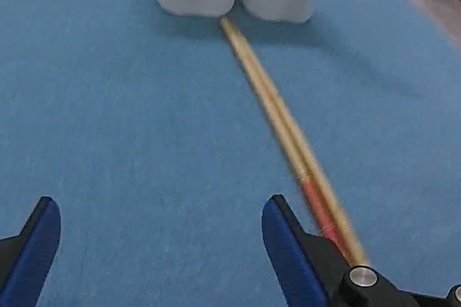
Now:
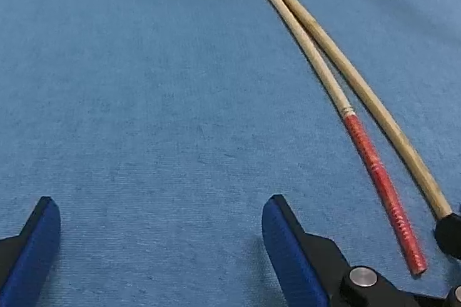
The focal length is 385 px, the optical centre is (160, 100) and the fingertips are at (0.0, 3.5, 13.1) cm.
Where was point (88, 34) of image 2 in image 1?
[63, 110]
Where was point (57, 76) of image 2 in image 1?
[37, 153]
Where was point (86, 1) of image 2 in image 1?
[63, 79]
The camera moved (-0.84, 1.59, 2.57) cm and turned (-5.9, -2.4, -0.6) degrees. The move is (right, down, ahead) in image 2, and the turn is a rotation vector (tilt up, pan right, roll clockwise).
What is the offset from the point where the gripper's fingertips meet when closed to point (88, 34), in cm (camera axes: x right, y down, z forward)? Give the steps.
Same point in image 1: (63, 110)
Lens distortion: small
Corrected for the turn = (63, 110) rotated by (5.9, 2.4, 0.6) degrees = (80, 69)
Shift in y = 69 - 34 = 35 px
Pixels from centre = 69 - 100 = -31 px
Depth = (focal length × move down - pixels from centre × move ahead) / shift = (385 × 1.59 - (-31) × 2.57) / 35 = (612.15 - (-79.67)) / 35 = 691.82 / 35 = 19.8 cm
Right of the camera = (x - centre x) × depth / focal length = (88 - 160) × 19.8 / 385 = -3.7 cm
Down from the camera = (y - centre y) × depth / focal length = (34 - 100) × 19.8 / 385 = -3.4 cm
From the fingertips = (right, down, depth) - fingertips = (-3.7, -3.4, 19.8) - (0.0, 3.5, 13.1) = (-3.7, -6.9, 6.7) cm
Would the fingertips close on that exact spot? no
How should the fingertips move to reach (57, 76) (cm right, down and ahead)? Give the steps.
Same point in image 1: (37, 153)
Lens distortion: small
Corrected for the turn = (37, 153) rotated by (5.9, 2.4, 0.6) degrees = (55, 111)
Shift in y = 111 - 76 = 35 px
Pixels from centre = 111 - 100 = 11 px
Depth = (focal length × move down - pixels from centre × move ahead) / shift = (385 × 1.59 - 11 × 2.57) / 35 = (612.15 - 28.27) / 35 = 583.88 / 35 = 16.7 cm
Right of the camera = (x - centre x) × depth / focal length = (57 - 160) × 16.7 / 385 = -4.5 cm
Down from the camera = (y - centre y) × depth / focal length = (76 - 100) × 16.7 / 385 = -1.0 cm
From the fingertips = (right, down, depth) - fingertips = (-4.5, -1.0, 16.7) - (0.0, 3.5, 13.1) = (-4.5, -4.5, 3.6) cm
Would the fingertips close on that exact spot? no
